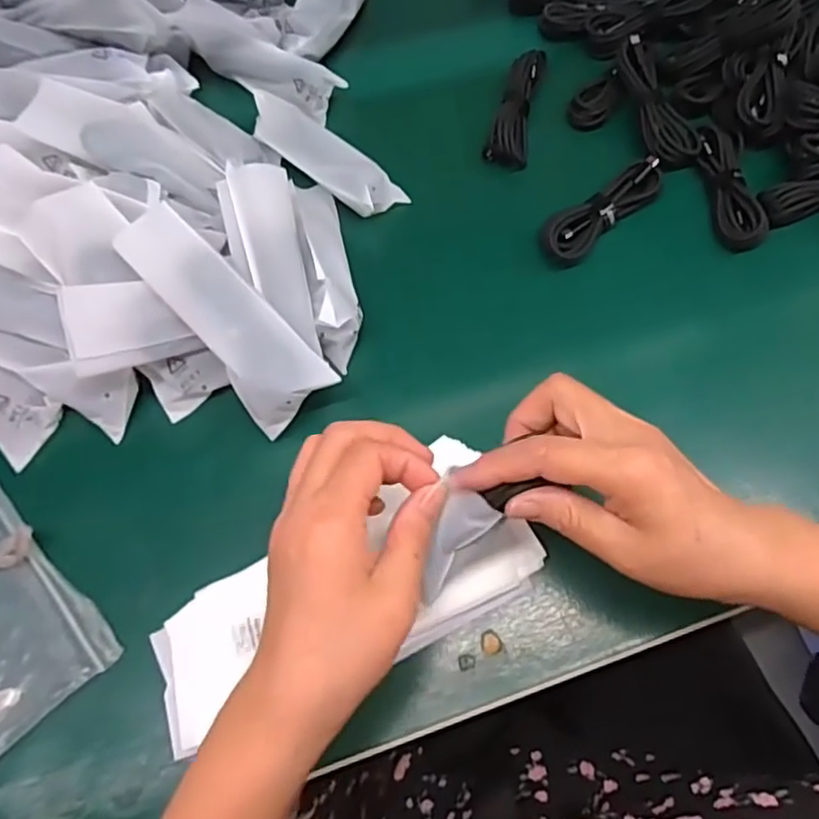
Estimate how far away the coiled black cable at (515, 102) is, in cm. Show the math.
Opposite edges: (531, 50), (507, 168)
Real size ≈ 10.0 cm
Size in pixels = √((531 − 507)² + (168 − 50)²) = 120 px
Focal length ≈ 640 px
Depth = focal length × real size / size in pixels = 640 × 10.0 / 120 = 53.3 cm
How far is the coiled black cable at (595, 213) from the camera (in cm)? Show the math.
Opposite edges: (544, 253), (662, 177)
Real size ≈ 10.5 cm
Size in pixels = √((662 − 544)² + (253 − 177)²) = 140 px
Depth = focal length × real size / size in pixels = 640 × 10.5 / 140 = 48.0 cm
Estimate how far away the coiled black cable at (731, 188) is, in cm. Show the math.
Opposite edges: (700, 127), (751, 249)
Real size ≈ 10.2 cm
Size in pixels = √((751 − 700)² + (249 − 127)²) = 132 px
Depth = focal length × real size / size in pixels = 640 × 10.2 / 132 = 49.5 cm
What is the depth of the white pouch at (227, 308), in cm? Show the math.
Opposite edges: (138, 218), (301, 405)
Real size ≈ 15.4 cm
Size in pixels = √((301 − 138)² + (405 − 218)²) = 248 px
Depth = focal length × real size / size in pixels = 640 × 15.4 / 248 = 39.7 cm
